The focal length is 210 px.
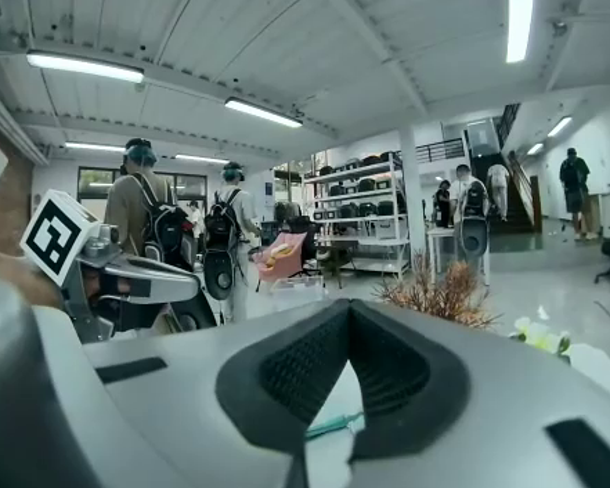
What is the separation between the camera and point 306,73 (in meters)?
2.075

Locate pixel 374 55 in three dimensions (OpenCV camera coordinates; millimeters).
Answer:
(687, -2069, 1656)

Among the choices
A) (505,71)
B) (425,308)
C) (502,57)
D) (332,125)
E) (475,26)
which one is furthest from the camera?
(332,125)

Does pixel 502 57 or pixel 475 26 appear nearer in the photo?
pixel 475 26

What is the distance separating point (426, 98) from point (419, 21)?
1631 mm

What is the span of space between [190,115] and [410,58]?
3461mm

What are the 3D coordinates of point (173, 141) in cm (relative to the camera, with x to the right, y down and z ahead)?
(-270.1, -187.8, 366.0)

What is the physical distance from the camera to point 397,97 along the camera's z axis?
2.474m

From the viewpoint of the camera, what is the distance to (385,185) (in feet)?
10.106

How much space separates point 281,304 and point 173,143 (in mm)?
3725

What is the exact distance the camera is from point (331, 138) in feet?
12.778

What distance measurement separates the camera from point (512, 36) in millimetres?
610

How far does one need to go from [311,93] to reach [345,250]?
8.733 feet

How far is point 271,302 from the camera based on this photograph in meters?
2.924

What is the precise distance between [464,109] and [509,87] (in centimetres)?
81.4

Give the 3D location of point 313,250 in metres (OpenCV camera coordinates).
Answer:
(0.138, 0.121, 3.640)

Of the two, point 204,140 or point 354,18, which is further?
point 204,140

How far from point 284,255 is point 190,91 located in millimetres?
2489

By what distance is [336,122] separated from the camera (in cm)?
347.5

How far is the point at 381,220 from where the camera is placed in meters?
3.213

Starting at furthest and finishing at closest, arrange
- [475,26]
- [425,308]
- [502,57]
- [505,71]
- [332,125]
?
1. [332,125]
2. [505,71]
3. [502,57]
4. [475,26]
5. [425,308]

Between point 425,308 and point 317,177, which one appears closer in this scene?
point 425,308

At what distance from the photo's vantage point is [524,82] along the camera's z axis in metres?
1.386
